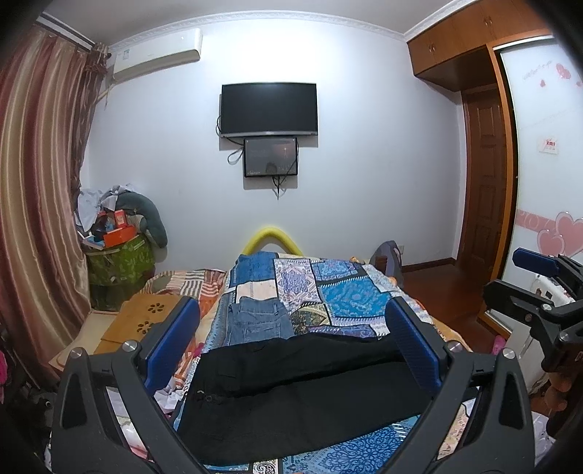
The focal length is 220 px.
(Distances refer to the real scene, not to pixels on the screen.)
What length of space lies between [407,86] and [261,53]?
4.585ft

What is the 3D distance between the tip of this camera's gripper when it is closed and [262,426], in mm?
327

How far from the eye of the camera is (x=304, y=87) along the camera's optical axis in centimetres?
144.7

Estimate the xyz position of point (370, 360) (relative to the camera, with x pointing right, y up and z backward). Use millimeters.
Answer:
(172, -276, -419)

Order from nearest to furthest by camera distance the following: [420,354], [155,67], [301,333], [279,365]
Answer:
[420,354] → [279,365] → [301,333] → [155,67]

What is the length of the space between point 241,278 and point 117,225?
3.450 ft

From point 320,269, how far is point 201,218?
112.6 centimetres

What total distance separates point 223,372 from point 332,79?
200.8 centimetres

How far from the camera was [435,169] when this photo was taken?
74.33 inches

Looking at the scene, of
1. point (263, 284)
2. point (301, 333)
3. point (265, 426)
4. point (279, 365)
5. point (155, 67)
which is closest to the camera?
point (265, 426)

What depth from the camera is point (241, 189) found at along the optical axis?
5.503ft

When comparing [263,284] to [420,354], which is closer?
[420,354]

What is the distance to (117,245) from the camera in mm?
1176

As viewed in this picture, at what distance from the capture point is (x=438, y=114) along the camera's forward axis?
173.4 cm

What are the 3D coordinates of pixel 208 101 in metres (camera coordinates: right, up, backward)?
(-0.656, 1.045, -1.439)

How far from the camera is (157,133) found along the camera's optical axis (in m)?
1.435

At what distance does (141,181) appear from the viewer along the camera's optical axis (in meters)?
1.507

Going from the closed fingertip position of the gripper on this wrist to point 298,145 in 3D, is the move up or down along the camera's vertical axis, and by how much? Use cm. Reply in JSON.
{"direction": "up", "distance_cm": 73.6}

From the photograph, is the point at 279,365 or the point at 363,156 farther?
the point at 363,156

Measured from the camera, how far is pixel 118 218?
3.977 ft

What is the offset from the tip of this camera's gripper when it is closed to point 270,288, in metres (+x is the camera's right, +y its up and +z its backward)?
(-0.087, -0.180, -0.758)

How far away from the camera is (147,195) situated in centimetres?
154.5

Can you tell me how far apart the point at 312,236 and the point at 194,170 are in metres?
1.098

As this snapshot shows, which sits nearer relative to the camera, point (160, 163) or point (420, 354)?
point (420, 354)

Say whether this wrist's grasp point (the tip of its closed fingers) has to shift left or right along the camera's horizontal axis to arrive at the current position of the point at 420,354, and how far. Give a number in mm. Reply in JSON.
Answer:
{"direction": "right", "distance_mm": 57}

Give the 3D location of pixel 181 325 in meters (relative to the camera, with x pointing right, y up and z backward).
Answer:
(-0.056, -0.045, -0.096)

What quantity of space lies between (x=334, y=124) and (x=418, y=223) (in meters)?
1.272
